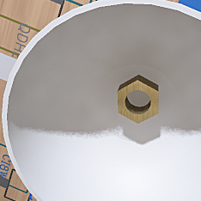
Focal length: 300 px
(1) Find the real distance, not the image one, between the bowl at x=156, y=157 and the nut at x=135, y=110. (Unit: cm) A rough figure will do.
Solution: About 4 cm.
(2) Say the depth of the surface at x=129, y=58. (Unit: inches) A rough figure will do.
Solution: Roughly 8 in from the viewpoint.
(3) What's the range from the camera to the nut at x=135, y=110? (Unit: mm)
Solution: 199 mm from the camera.
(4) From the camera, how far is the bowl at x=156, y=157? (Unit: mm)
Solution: Looks like 213 mm.
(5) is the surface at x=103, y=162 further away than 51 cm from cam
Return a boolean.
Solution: false
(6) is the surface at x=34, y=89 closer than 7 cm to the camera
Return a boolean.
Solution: false
